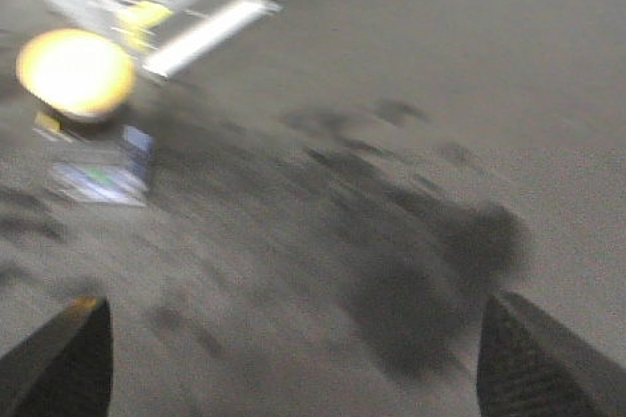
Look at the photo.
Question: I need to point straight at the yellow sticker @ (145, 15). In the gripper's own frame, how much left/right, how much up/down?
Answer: left 7.6 cm, then up 2.8 cm

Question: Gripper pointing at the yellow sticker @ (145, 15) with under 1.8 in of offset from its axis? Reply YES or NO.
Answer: NO

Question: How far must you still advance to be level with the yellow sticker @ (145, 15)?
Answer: about 24.6 cm

